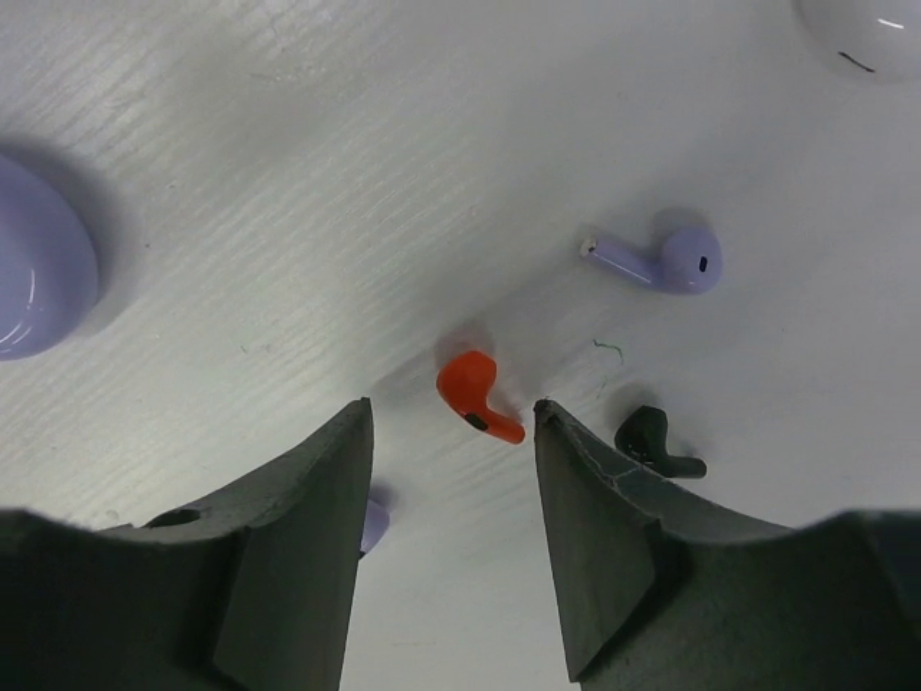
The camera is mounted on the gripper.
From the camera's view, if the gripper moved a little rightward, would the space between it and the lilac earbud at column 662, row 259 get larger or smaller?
Smaller
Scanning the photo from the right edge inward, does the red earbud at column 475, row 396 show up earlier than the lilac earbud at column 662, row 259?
No
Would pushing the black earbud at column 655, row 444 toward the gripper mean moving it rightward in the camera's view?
No
